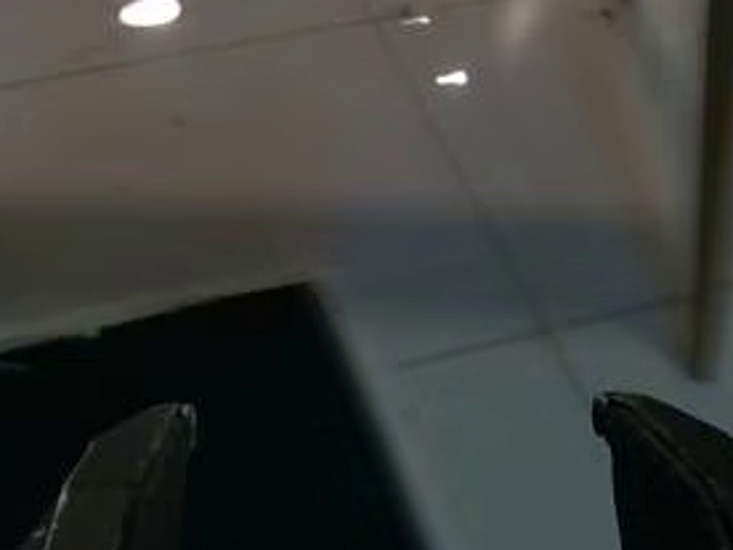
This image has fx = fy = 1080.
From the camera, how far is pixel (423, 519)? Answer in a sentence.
The camera sees pixel (423, 519) at a depth of 0.878 m.
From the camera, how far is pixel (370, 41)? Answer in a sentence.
The camera sees pixel (370, 41) at a depth of 1.301 m.
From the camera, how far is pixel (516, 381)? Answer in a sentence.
The camera sees pixel (516, 381) at a depth of 0.971 m.
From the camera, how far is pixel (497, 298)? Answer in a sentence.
The camera sees pixel (497, 298) at a depth of 1.035 m.
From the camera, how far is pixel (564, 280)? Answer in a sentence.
The camera sees pixel (564, 280) at a depth of 1.052 m.
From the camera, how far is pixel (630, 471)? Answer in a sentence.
The camera sees pixel (630, 471) at a depth of 0.106 m.
